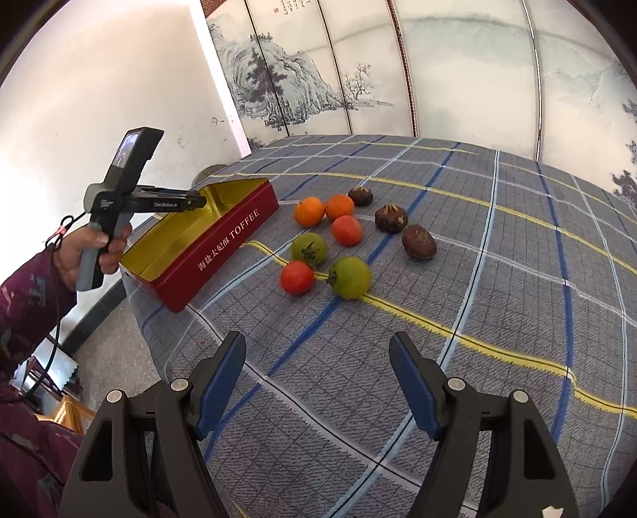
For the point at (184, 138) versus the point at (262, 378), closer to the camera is the point at (262, 378).
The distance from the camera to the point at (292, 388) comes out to 16.1cm.
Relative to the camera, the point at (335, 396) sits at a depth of 15.1cm.
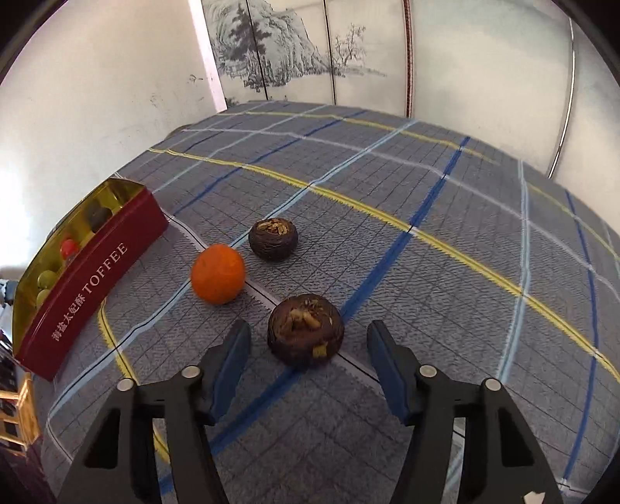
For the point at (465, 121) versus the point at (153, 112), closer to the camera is the point at (465, 121).
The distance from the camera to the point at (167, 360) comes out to 12.3cm.
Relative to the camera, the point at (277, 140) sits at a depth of 31.7cm.
